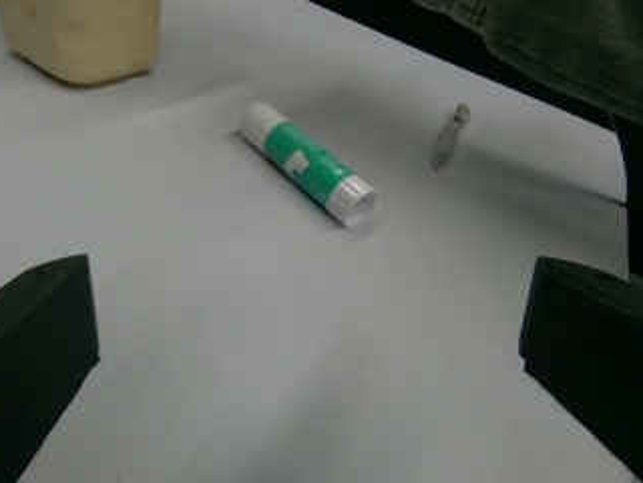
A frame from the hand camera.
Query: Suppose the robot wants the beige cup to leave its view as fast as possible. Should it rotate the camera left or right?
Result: right
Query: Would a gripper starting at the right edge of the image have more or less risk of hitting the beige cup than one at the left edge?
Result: less
